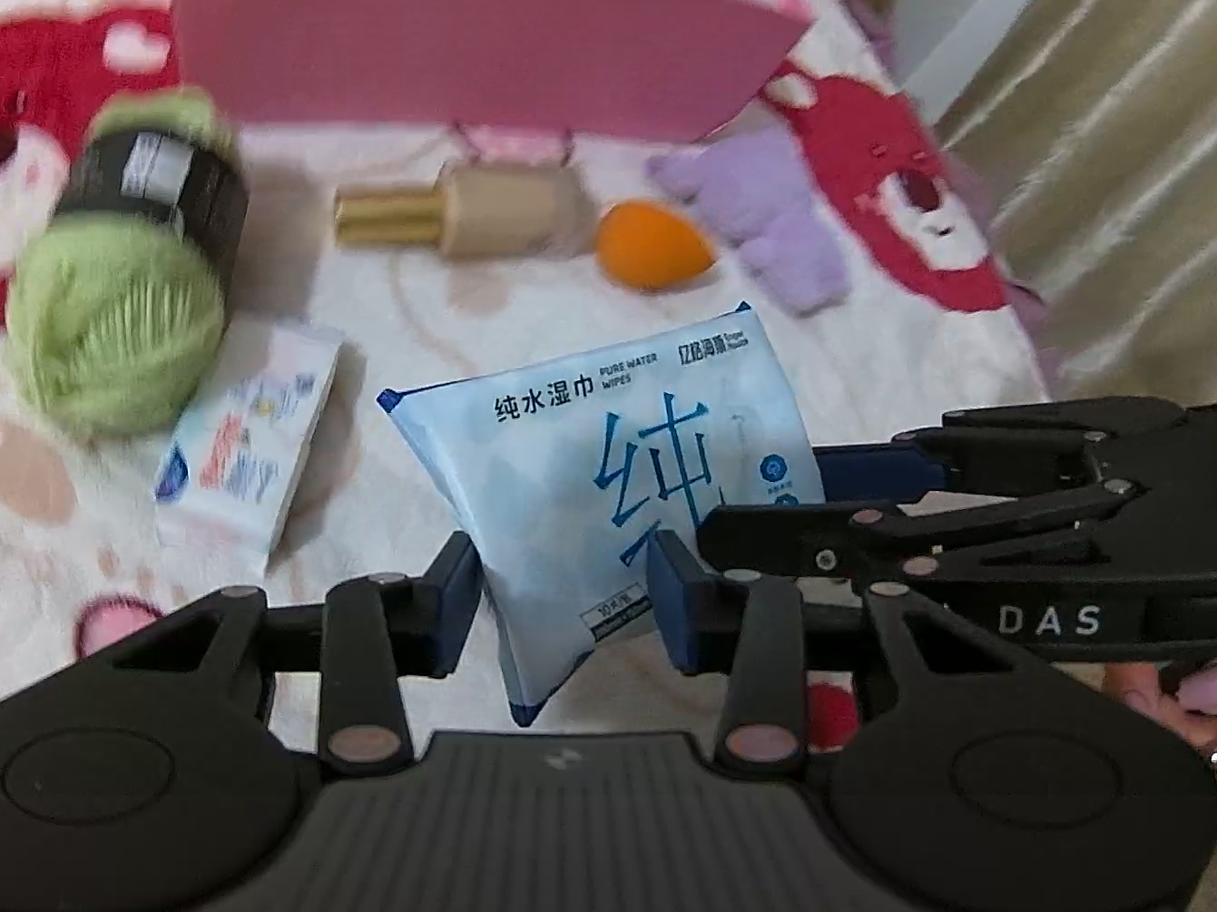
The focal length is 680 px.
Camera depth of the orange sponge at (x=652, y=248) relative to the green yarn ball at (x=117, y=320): farther.
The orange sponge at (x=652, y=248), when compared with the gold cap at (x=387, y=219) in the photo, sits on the right.
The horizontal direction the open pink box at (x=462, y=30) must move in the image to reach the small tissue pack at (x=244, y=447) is left.
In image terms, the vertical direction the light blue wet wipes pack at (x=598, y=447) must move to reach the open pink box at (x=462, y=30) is up.
